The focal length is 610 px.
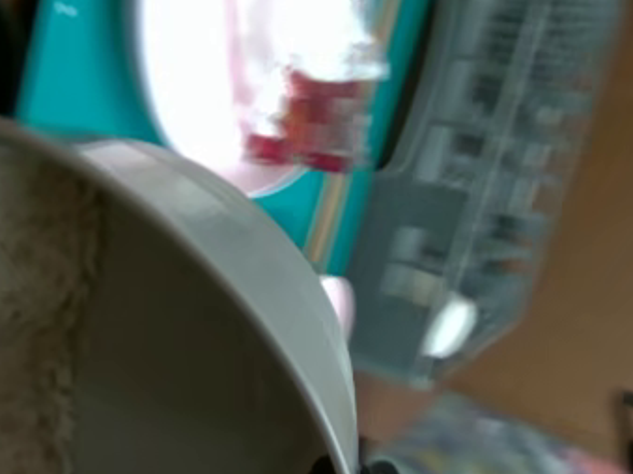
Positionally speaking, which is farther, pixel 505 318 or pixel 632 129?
pixel 632 129

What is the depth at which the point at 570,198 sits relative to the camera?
1.01 m

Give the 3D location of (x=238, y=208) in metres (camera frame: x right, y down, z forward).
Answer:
(-0.014, -0.005, 0.111)

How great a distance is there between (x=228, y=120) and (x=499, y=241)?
540 mm

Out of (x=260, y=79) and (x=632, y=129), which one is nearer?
(x=260, y=79)

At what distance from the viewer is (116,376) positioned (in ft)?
0.47

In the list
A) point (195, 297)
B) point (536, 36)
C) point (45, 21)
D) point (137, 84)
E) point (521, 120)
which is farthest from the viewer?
point (521, 120)

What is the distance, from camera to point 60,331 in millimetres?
141

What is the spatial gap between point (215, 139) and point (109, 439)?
0.666 feet

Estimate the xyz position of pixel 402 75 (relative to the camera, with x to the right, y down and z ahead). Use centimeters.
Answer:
(6.8, -12.6, 47.8)

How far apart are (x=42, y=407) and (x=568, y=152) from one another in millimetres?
861

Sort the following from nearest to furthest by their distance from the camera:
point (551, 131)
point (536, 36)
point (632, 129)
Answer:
point (536, 36) → point (551, 131) → point (632, 129)

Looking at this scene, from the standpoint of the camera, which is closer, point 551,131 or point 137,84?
point 137,84

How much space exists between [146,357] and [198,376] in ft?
0.04

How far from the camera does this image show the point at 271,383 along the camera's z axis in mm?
123

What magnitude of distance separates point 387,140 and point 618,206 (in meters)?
0.66

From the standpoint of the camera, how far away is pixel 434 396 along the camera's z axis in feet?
3.56

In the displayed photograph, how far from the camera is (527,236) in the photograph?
855mm

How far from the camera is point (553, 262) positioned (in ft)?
3.38

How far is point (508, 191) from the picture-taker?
29.72 inches

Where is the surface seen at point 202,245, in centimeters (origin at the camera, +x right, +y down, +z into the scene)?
(-1.5, 0.1, 8.2)

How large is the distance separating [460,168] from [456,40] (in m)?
0.10

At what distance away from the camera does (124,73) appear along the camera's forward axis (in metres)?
0.27
